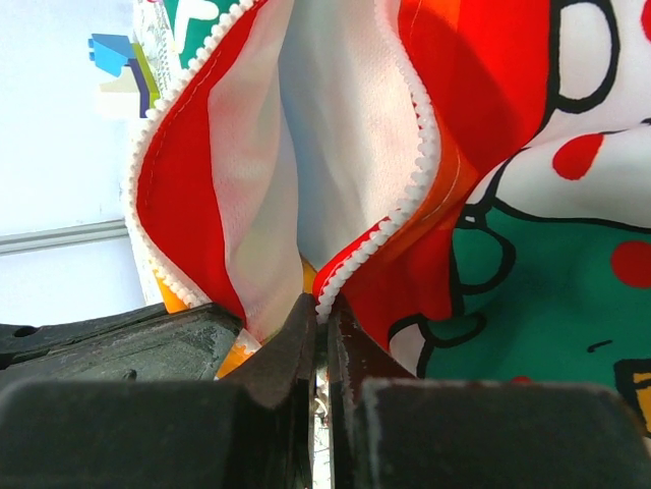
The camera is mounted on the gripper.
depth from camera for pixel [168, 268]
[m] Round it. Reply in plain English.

Around 0.14 meters.

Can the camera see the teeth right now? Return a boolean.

true

